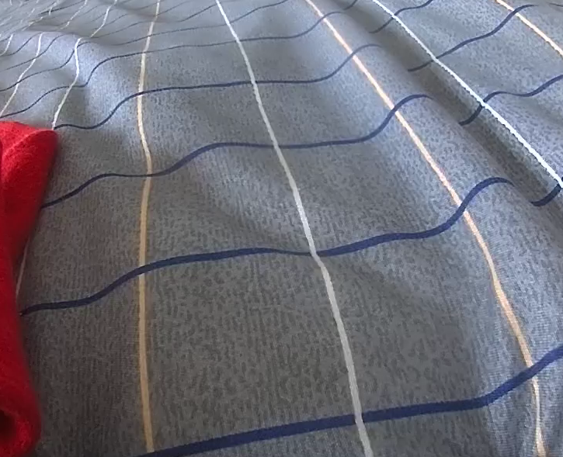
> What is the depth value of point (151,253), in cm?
13.5 cm from the camera.
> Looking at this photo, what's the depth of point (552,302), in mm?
It's about 105 mm away.
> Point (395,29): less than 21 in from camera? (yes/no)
Yes.
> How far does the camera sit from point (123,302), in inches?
Depth: 4.8 in.
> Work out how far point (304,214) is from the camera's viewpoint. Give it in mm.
Somewhere near 141 mm.
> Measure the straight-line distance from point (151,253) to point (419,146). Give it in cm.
It's about 9.2 cm.
